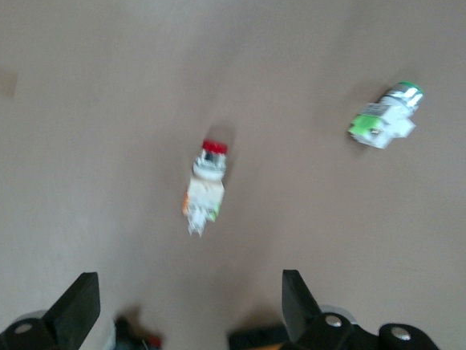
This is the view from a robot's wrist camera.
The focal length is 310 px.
What is the up/down distance the TCP must travel in the tool frame to align with the red button?
up by 3 cm
What's the depth of the red button in this frame?
approx. 27 cm
